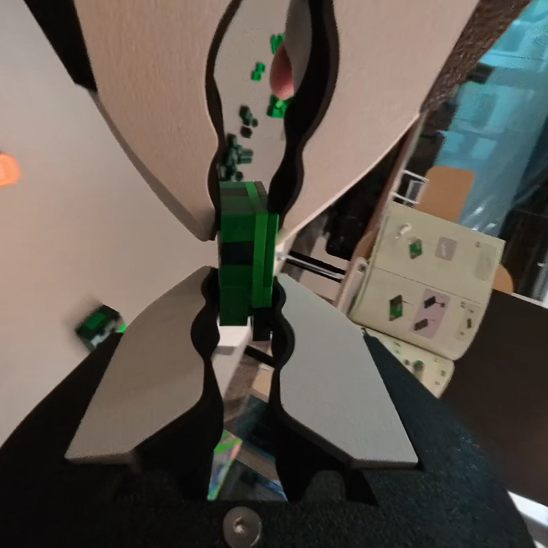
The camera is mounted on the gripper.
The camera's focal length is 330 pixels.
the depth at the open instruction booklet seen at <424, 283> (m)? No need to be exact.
0.50 meters

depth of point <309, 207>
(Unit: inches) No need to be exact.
4 inches

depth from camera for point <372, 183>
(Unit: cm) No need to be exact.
198 centimeters

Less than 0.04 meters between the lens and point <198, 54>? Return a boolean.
false

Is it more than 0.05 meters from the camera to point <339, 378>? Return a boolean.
true

